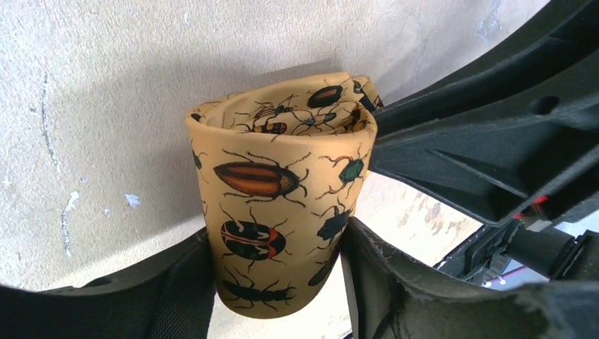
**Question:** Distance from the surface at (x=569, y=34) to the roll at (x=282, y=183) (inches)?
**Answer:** Around 5 inches, point to point.

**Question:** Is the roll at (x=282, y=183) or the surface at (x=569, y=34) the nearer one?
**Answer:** Going with the roll at (x=282, y=183).

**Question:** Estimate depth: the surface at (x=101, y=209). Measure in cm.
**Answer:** Approximately 13 centimetres.

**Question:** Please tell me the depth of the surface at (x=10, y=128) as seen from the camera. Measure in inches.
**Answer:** I'd estimate 4 inches.

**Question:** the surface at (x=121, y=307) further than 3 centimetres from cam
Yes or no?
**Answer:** Yes

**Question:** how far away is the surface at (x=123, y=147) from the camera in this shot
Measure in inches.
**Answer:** 5 inches from the camera.

